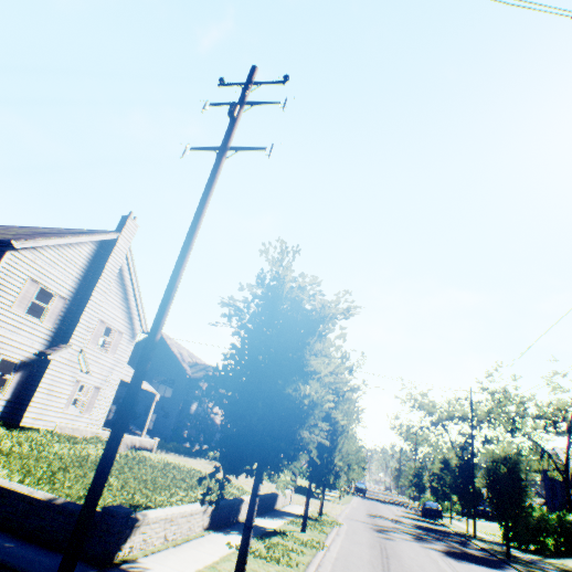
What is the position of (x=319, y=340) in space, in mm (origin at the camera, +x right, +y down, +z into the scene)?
(807, 1335, 8590)

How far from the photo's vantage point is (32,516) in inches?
285

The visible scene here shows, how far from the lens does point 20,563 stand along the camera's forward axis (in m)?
5.82

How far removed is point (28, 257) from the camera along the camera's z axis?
52.5 ft

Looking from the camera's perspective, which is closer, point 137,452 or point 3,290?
point 3,290

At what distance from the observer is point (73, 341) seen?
18.1m

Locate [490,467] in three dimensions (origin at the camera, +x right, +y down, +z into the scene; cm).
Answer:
(1238, 1103, 2161)

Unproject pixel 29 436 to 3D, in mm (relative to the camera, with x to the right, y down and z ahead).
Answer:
(-11613, 6824, 15705)

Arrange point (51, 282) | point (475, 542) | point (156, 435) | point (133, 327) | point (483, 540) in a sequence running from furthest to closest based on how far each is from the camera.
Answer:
point (156, 435) → point (483, 540) → point (475, 542) → point (133, 327) → point (51, 282)

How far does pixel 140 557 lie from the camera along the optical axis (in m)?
7.40

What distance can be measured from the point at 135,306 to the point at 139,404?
1869 cm

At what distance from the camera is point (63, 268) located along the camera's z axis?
58.5ft

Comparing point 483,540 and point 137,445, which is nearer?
point 137,445

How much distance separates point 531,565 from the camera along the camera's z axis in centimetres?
1979

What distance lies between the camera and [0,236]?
16385mm

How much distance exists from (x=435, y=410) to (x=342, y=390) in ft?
210

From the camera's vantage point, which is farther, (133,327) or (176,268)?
(133,327)

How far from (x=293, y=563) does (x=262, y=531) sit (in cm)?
350

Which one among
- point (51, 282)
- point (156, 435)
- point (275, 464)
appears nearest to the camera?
point (275, 464)

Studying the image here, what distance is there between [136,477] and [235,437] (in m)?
11.6

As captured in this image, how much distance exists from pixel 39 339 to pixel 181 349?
27.0 m

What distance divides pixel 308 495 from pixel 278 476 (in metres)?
9.18

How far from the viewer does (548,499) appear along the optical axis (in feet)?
134
